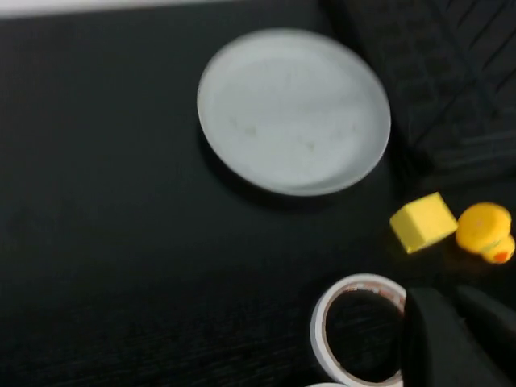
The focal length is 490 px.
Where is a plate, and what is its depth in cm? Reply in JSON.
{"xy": [293, 109], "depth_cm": 50.5}
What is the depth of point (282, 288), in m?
0.415
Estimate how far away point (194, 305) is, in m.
0.398
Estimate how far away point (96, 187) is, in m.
0.436
